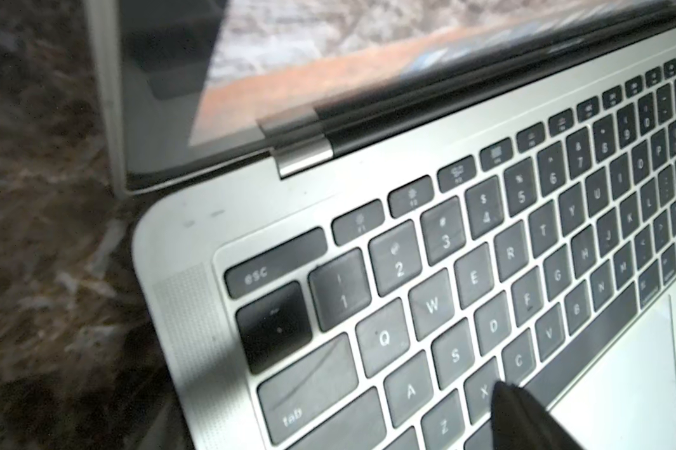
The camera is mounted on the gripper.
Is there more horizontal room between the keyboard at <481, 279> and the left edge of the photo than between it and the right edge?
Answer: yes
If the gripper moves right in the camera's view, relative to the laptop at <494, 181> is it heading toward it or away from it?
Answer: toward it
